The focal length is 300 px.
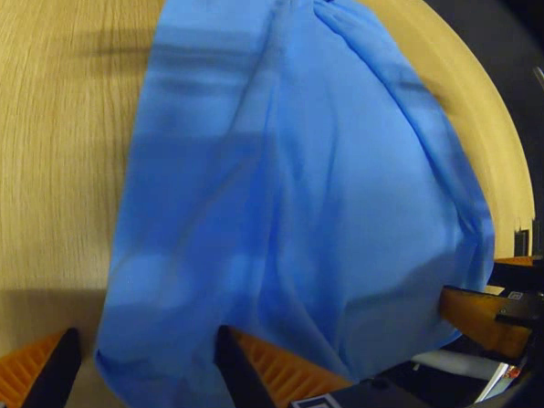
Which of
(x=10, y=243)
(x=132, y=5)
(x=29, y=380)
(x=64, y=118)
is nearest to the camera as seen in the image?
(x=29, y=380)

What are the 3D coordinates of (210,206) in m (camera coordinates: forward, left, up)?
(0.136, 0.029, -0.001)

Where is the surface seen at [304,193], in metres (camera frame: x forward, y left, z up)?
(0.162, -0.018, 0.006)

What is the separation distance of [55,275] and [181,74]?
140 millimetres

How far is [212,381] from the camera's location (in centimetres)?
12.5

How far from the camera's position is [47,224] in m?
0.105

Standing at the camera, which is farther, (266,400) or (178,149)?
(178,149)

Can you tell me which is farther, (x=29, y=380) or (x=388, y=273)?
(x=388, y=273)

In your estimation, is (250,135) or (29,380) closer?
(29,380)

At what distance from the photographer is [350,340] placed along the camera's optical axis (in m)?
0.162

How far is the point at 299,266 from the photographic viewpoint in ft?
0.508

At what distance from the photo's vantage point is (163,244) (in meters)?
0.125

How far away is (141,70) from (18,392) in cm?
18.8

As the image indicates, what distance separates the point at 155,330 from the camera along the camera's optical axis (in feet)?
0.375

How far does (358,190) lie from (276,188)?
0.192ft

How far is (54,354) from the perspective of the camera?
0.080 m

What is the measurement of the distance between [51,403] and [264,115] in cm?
18.6

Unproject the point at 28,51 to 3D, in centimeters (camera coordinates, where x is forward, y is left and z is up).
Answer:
(11.4, 13.8, 11.9)

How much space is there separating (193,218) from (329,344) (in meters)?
0.112

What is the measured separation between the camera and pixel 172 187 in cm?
13.4

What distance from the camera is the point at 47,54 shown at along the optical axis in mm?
119

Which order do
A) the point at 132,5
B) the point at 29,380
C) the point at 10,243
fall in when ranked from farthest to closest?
the point at 132,5 > the point at 10,243 > the point at 29,380

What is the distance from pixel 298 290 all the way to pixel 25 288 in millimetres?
140
